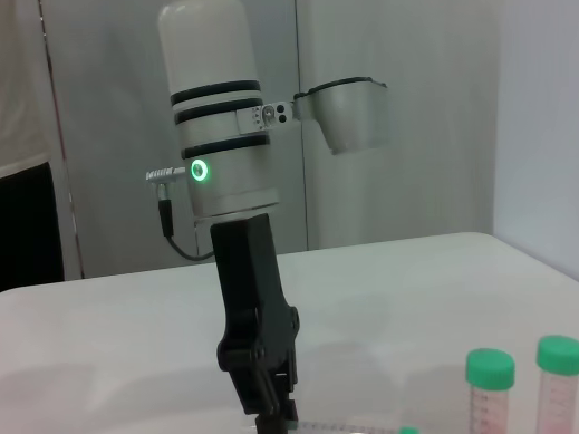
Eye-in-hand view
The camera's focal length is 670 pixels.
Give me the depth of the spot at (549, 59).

64cm

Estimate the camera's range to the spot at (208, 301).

63cm

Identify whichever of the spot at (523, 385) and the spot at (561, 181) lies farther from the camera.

the spot at (561, 181)

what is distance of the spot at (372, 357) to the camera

52cm

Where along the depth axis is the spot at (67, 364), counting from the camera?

53cm

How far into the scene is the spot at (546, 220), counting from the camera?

68cm

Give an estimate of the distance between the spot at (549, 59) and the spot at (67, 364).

51cm

